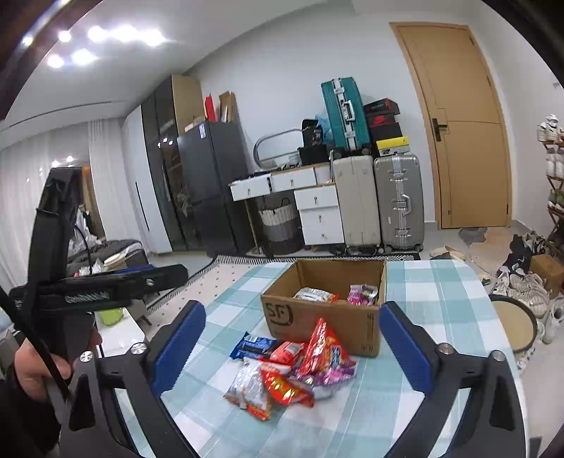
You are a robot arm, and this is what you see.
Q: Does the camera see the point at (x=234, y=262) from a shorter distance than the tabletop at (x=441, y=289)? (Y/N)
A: N
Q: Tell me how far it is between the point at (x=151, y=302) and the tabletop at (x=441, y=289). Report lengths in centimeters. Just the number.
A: 203.9
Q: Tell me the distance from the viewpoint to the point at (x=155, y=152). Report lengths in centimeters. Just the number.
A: 226.9
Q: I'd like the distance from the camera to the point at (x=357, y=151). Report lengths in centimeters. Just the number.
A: 151.8
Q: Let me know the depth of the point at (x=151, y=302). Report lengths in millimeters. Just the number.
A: 1584
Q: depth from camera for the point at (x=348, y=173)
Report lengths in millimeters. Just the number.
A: 1537
